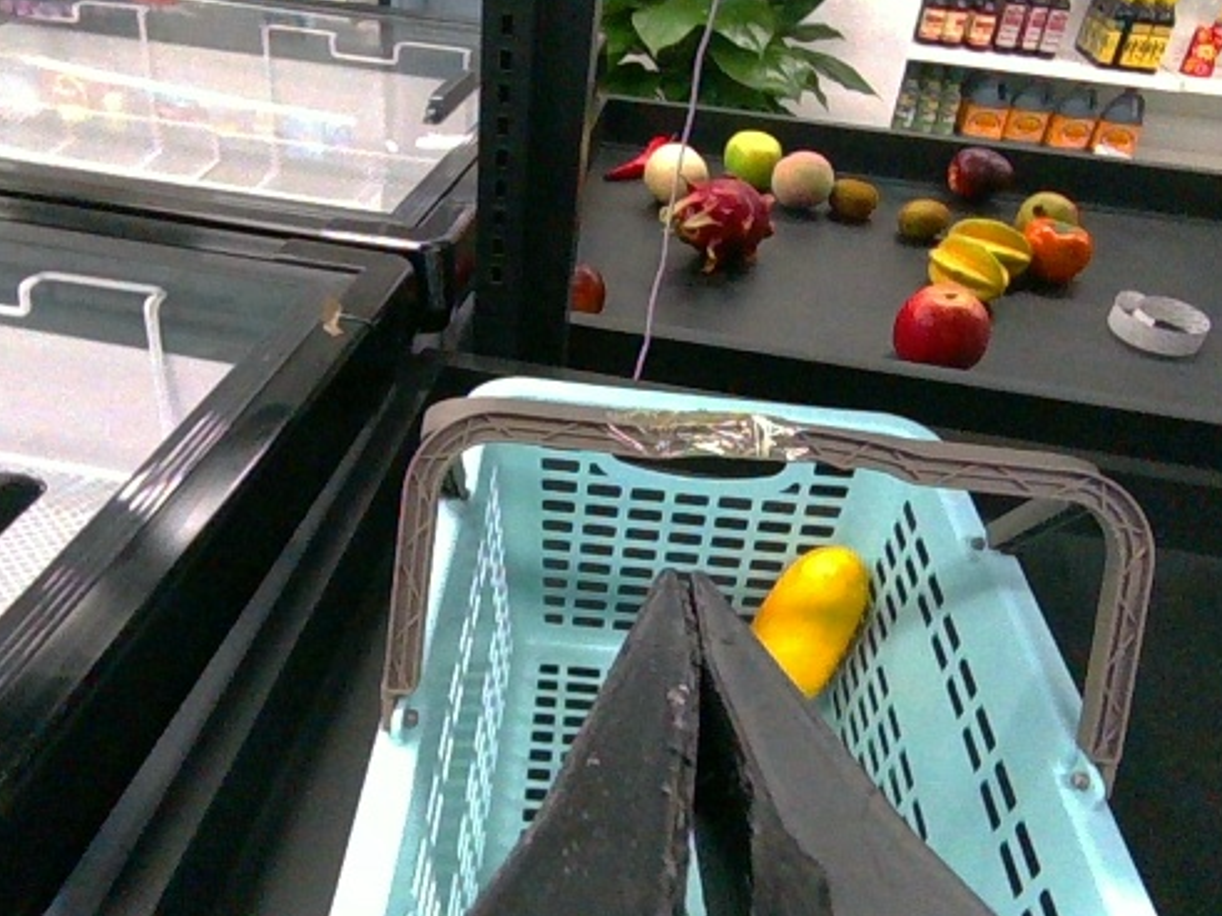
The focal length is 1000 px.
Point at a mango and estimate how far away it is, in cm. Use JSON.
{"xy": [812, 616], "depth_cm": 59.8}
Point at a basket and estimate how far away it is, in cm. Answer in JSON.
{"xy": [976, 750], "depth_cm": 45.0}
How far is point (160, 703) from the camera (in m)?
0.503
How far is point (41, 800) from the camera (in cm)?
40.9
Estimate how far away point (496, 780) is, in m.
0.584
